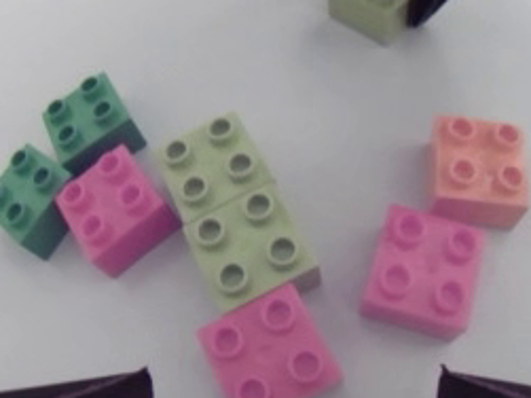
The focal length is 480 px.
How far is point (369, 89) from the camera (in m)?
0.177
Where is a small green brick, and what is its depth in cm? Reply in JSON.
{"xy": [20, 197], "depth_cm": 15.5}
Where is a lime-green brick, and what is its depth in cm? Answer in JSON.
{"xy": [250, 250], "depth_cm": 13.9}
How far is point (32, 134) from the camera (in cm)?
18.8
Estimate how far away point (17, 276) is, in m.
0.166
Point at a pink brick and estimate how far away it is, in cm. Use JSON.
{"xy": [273, 365], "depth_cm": 12.8}
